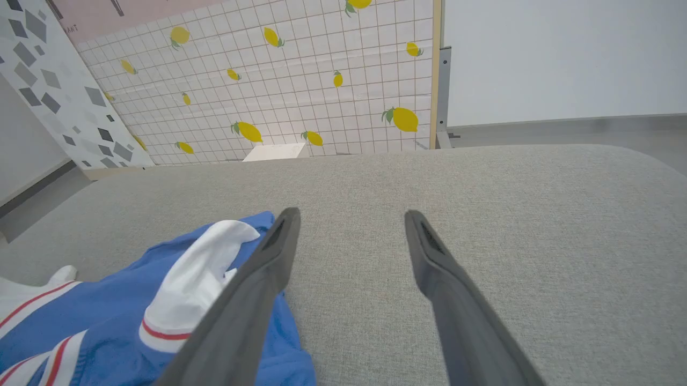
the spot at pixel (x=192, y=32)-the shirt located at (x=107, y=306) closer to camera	the shirt located at (x=107, y=306)
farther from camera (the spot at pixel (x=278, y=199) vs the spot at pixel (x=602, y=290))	the spot at pixel (x=278, y=199)
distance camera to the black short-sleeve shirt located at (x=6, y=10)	black short-sleeve shirt not visible
